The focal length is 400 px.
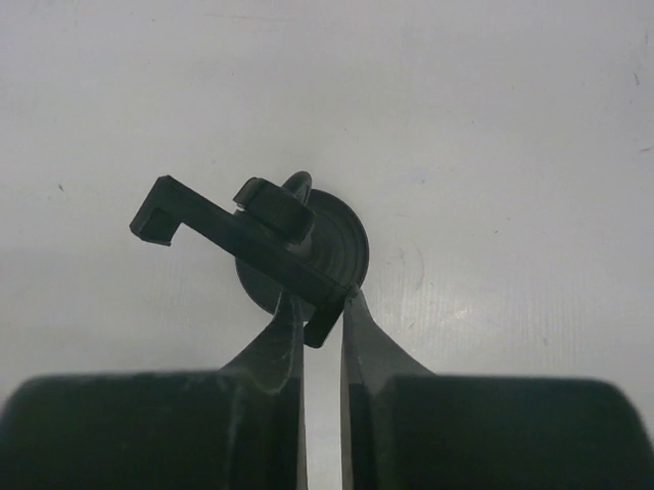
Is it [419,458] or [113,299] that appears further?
[113,299]

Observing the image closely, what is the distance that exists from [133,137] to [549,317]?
401 mm

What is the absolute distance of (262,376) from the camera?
0.243 feet

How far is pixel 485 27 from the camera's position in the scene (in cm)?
37.7

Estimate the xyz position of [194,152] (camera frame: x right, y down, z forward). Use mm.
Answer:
(-120, -88, 356)

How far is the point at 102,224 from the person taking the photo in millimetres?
346

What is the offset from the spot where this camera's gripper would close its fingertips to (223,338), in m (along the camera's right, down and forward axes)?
(-0.087, 0.057, 0.187)

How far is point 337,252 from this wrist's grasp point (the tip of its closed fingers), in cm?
18.1

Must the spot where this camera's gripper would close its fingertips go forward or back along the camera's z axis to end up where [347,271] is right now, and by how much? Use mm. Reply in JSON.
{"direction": "forward", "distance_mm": 181}

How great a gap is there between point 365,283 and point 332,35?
0.23 metres

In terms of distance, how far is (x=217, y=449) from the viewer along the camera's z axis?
38 millimetres

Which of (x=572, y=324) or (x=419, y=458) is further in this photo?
(x=572, y=324)

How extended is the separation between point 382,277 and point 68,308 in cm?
27.0

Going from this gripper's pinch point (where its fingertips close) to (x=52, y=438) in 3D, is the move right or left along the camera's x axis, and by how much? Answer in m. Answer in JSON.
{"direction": "left", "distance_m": 0.020}

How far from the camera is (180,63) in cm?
36.6

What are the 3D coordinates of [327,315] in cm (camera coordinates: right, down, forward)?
(0.0, 2.3, 14.2)

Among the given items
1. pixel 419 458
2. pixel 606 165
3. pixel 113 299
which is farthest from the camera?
pixel 606 165

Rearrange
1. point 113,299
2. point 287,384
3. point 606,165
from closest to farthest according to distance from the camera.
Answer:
point 287,384
point 113,299
point 606,165

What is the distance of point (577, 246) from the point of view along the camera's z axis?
0.35 m

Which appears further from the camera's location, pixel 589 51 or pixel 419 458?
pixel 589 51

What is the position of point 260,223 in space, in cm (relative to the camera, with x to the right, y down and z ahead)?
(-2.5, -1.0, 14.6)

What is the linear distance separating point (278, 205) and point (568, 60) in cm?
37.0

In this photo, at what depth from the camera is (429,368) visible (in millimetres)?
336

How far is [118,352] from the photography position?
0.33m

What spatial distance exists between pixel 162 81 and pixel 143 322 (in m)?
0.22

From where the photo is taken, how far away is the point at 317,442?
12.87 inches

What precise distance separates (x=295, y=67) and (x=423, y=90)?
0.394ft
